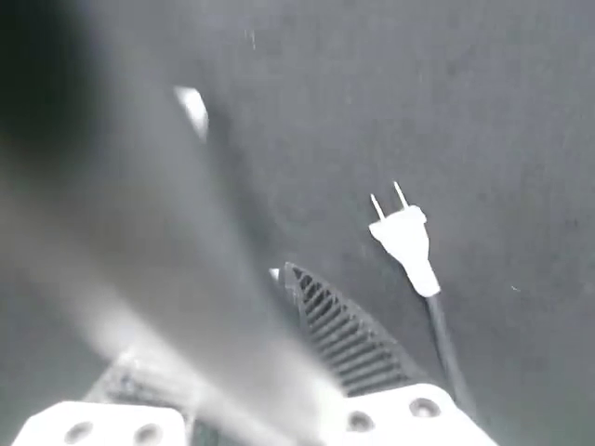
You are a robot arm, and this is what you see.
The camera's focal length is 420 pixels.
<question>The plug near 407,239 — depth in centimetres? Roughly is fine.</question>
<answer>Approx. 21 centimeters</answer>
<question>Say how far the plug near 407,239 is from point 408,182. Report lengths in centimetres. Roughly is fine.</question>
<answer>Approx. 3 centimeters</answer>
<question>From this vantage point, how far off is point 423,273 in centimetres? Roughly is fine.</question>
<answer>Approx. 21 centimeters</answer>
